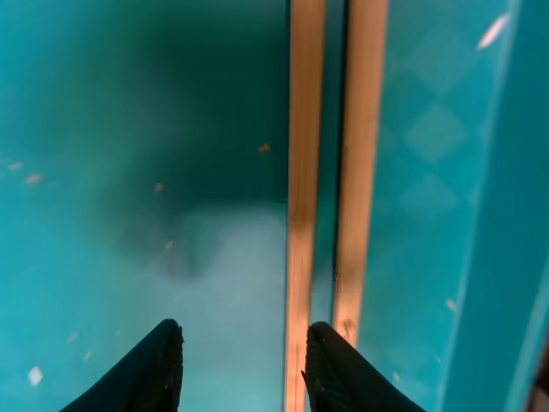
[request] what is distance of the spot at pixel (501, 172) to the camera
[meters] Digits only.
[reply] 0.095
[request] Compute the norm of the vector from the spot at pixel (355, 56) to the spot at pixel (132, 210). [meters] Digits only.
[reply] 0.065
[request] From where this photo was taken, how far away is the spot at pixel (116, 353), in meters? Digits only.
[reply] 0.113
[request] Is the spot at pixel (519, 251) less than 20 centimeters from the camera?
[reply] yes
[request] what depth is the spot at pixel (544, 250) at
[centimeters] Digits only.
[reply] 9.3
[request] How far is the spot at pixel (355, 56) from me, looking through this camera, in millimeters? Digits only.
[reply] 81
